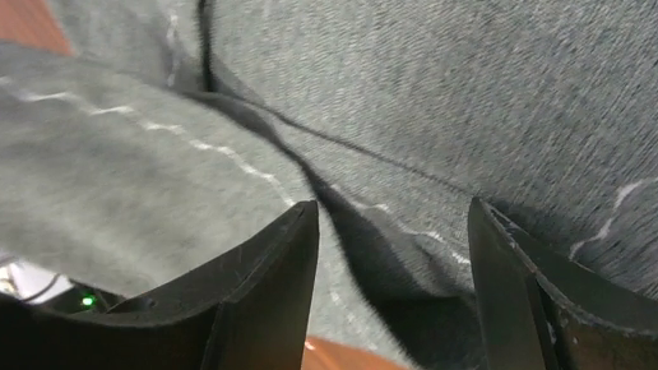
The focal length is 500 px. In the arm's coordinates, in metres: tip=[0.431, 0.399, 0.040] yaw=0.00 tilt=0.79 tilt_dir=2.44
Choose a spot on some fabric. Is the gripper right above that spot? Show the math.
Fabric: at (393, 28)
Where the gripper would land: (424, 187)
Error right in the image: about -0.011 m
Error up in the image: about 0.050 m
Image right, in the arm's axes = (cos(yaw), sin(yaw)) = (cos(0.00), sin(0.00)) = (1.000, 0.000)
Image up, in the arm's axes = (-sin(yaw), cos(yaw)) = (0.000, 1.000)
Move = error right * image right + error up * image up = -0.011 * (1.000, 0.000) + 0.050 * (0.000, 1.000) = (-0.011, 0.050) m
Target = tip + move = (0.431, 0.399) + (-0.011, 0.050) = (0.420, 0.449) m
Distance to move = sqrt((-0.011)^2 + 0.050^2) = 0.051 m
Lined up (within 0.02 m)? 0.051 >= 0.02, so no
